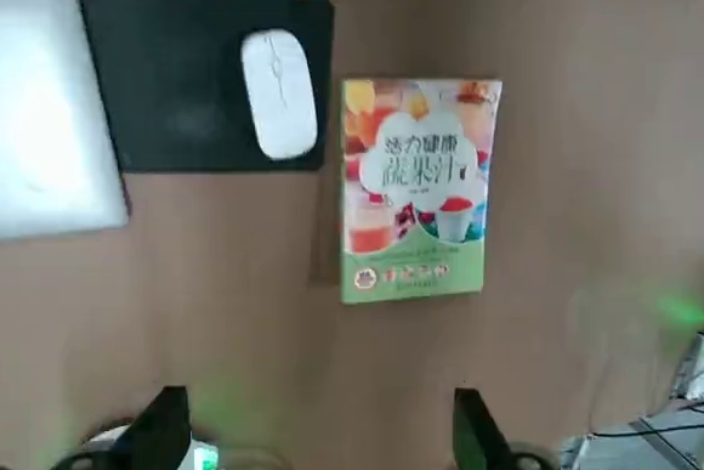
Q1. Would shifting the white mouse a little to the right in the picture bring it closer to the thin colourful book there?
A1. yes

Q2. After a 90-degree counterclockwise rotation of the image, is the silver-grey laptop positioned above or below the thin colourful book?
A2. below

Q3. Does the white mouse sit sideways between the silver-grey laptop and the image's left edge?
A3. no

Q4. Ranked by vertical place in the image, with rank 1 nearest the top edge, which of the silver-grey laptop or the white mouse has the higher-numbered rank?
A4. the silver-grey laptop

